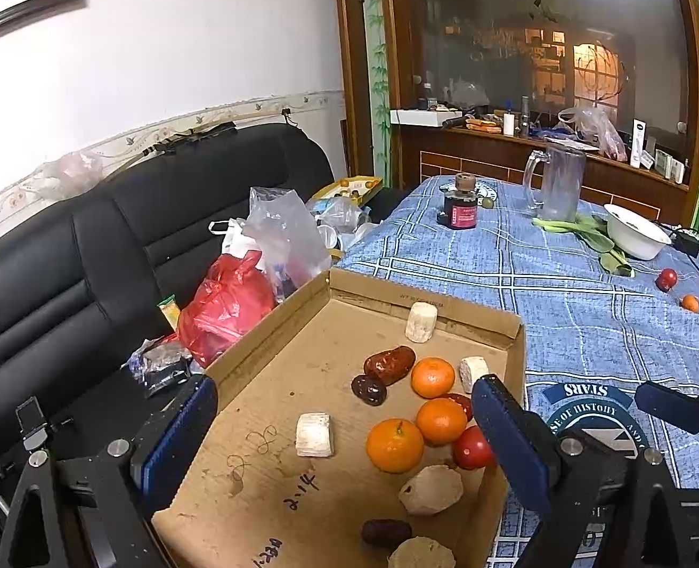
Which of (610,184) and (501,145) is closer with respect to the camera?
(610,184)

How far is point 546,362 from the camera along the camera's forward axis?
0.864 feet

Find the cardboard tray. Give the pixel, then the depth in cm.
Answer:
(260, 351), 26.2 cm

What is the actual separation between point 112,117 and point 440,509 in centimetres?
128.2

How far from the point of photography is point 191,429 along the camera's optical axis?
0.262 feet

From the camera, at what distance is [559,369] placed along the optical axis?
0.25 metres

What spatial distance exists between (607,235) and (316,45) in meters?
1.58

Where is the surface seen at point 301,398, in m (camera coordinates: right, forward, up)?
(-0.036, 0.239, -0.088)

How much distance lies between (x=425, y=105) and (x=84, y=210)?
133.4 cm

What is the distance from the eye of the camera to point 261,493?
0.17m

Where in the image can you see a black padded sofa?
[54,265]

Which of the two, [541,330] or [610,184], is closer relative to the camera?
[541,330]

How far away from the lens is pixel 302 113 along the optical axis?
1444 mm

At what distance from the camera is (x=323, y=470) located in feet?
0.61

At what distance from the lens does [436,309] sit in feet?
0.99

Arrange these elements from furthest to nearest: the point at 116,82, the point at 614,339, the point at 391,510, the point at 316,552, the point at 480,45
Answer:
the point at 480,45 → the point at 116,82 → the point at 614,339 → the point at 391,510 → the point at 316,552

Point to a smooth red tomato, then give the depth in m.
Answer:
[472,448], 0.178 m

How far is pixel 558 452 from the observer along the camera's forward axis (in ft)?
0.20

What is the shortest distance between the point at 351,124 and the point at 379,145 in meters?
0.18

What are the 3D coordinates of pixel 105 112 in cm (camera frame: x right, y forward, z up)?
(-82.5, 76.7, 58.3)
